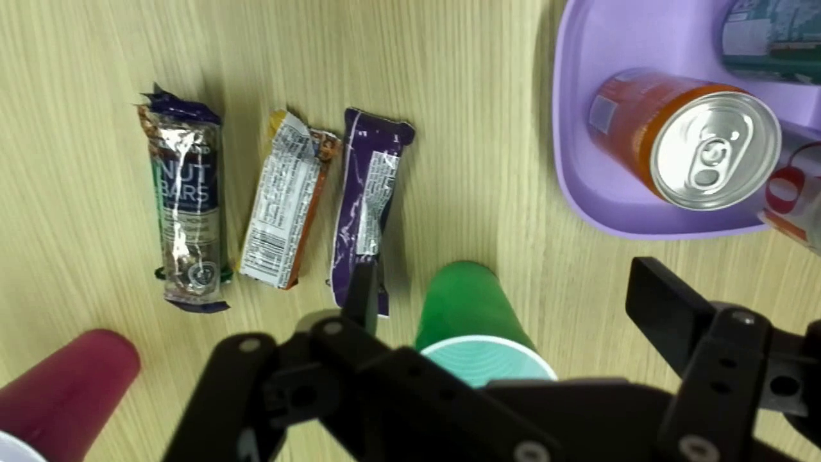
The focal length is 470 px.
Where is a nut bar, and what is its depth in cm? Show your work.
Location: (190, 205)
Endpoints: (176, 97), (201, 312)
Span in pixels = √((201 - 176)² + (312 - 97)²) = 216 px
True span ≈ 15.0 cm
Distance = focal length × true span / span in pixels = 470 × 15.0 / 216 = 32.6 cm
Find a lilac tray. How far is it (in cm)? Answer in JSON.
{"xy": [609, 221], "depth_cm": 31.8}
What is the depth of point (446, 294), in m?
0.295
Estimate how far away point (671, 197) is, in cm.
22.0
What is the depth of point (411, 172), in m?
0.328
